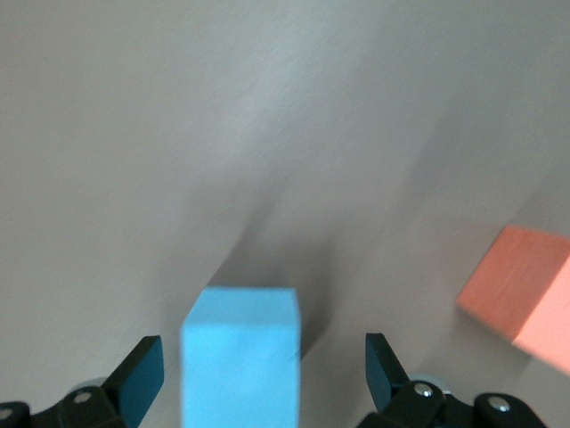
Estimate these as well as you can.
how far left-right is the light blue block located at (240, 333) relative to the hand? left by 0.012 m
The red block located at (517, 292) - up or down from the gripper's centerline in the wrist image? up
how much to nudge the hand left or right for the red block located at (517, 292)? right by 0.141 m
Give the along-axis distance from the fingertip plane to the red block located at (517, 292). 0.030 m
